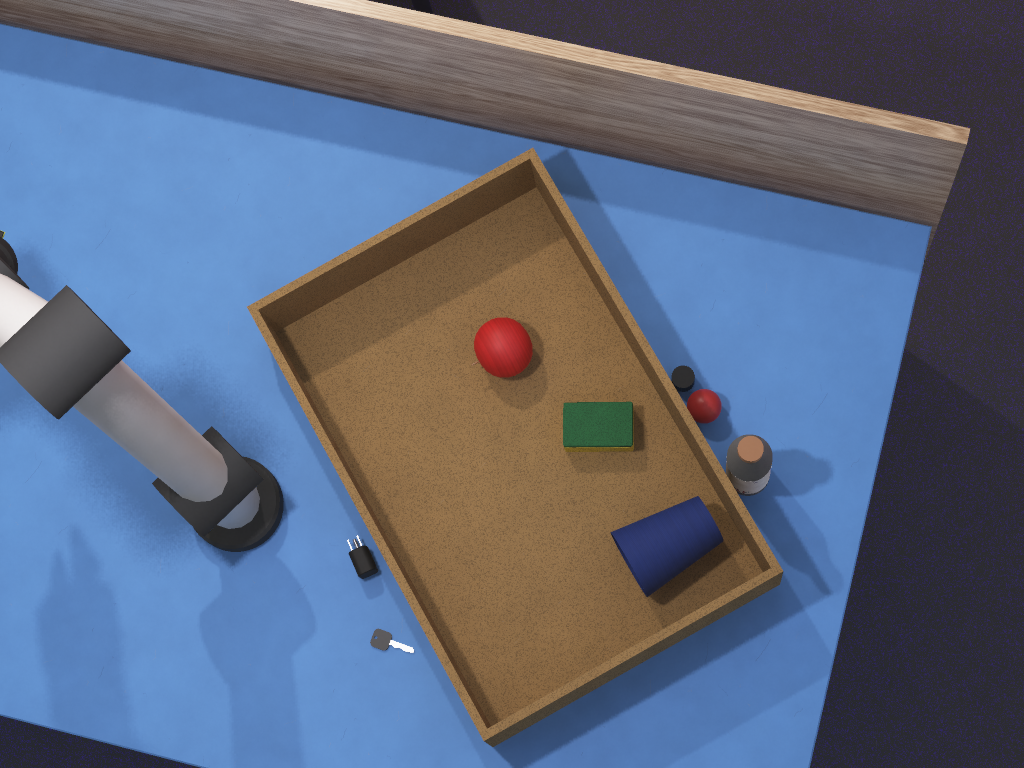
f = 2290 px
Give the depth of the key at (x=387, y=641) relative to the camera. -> 9.2 feet
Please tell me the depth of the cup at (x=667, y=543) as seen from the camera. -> 8.9 feet
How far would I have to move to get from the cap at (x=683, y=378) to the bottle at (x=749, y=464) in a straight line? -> 0.6 feet
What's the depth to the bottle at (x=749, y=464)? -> 8.7 feet
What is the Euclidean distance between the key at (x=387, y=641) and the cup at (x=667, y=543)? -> 1.2 feet
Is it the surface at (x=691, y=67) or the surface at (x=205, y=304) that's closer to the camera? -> the surface at (x=205, y=304)
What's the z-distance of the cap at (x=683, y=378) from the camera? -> 9.3 feet
